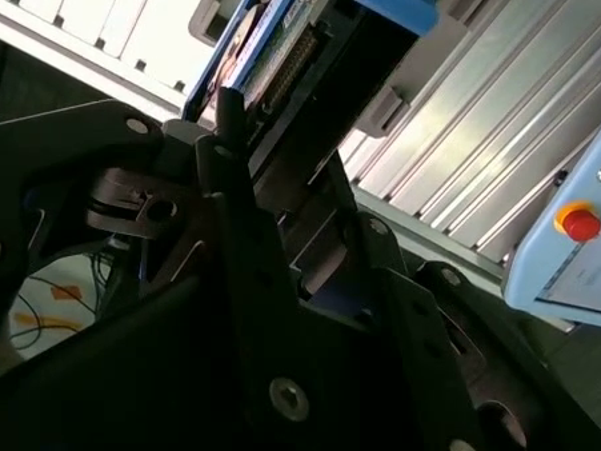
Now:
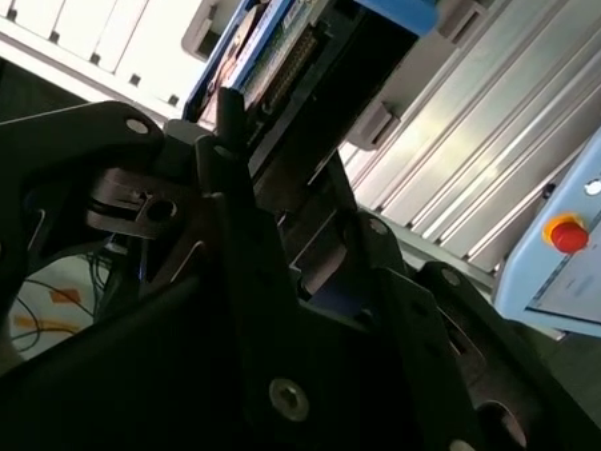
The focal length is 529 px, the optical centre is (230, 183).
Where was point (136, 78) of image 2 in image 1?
[142, 63]
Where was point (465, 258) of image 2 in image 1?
[474, 248]
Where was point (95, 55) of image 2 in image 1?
[100, 40]
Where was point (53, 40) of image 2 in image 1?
[58, 24]
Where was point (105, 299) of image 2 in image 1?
[107, 296]
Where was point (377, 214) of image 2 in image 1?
[384, 206]
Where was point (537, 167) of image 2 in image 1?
[547, 155]
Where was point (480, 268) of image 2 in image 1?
[489, 259]
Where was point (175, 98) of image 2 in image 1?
[181, 83]
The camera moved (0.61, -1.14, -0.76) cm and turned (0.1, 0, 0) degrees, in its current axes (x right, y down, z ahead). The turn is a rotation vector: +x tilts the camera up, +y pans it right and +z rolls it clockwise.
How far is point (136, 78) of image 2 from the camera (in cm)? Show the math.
Match in image 1: (142, 63)
Lens distortion: small
Corrected for the turn = (142, 63) rotated by (-0.1, 0, 0) degrees = (142, 64)
Parallax in y = 64 − 78 = -14 px
Pixels from centre = 64 − 183 = -119 px
Depth = (focal length × move down − pixels from centre × move ahead) ÷ parallax = (529 × (-1.14) − (-119) × (-0.76)) ÷ (-14) = (-603.06 − 90.44) ÷ (-14) = -693.5 ÷ (-14) = 49.5 cm
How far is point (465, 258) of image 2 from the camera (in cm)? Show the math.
Match in image 1: (474, 248)
Lens distortion: small
Corrected for the turn = (474, 248) rotated by (-0.1, 0, 0) degrees = (474, 249)
Parallax in x = 474 − 465 = 9 px, too small to triangulate
Depth by eye ≈ 57.6 cm
